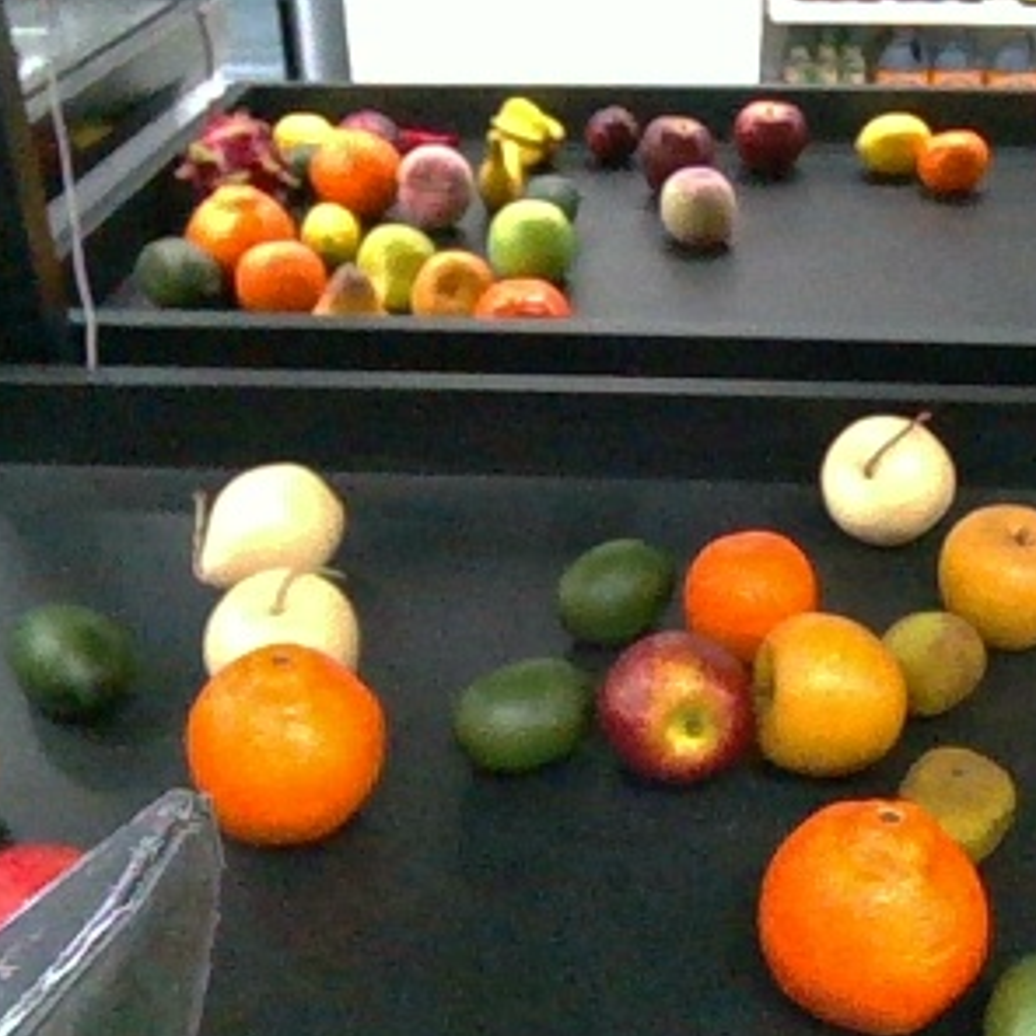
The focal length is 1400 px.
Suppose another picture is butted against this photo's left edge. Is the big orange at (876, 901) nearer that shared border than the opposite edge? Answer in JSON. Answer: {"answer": "no"}
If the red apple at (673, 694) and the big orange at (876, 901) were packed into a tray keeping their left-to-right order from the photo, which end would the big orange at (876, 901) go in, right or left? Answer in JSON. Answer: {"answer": "right"}
